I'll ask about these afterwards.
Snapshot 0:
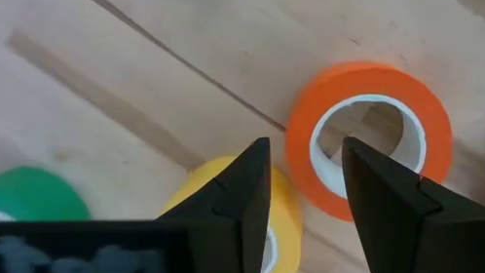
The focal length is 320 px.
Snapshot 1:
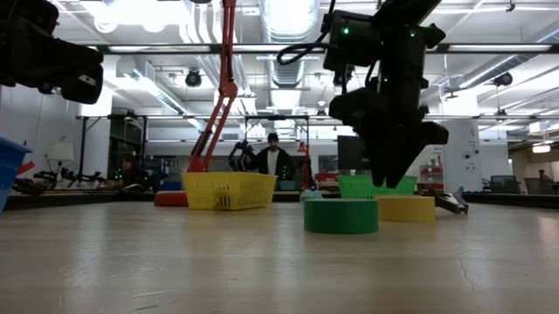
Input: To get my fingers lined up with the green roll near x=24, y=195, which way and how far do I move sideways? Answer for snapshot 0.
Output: Left by 13.5cm.
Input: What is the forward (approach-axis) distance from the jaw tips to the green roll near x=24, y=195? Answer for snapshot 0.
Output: 2.8cm.
